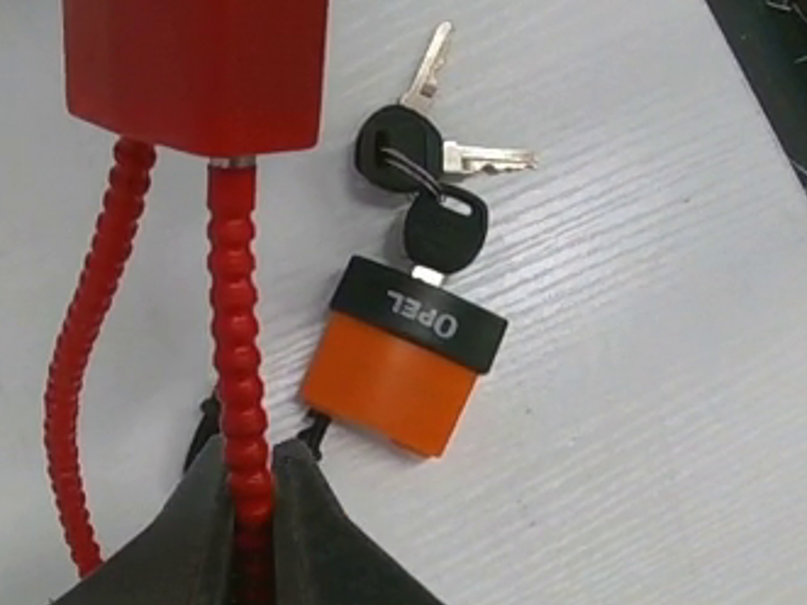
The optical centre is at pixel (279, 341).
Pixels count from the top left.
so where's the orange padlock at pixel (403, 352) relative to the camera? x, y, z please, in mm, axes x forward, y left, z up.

(248, -33, -3)

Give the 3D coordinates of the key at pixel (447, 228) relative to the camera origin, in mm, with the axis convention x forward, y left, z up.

(258, -46, 30)

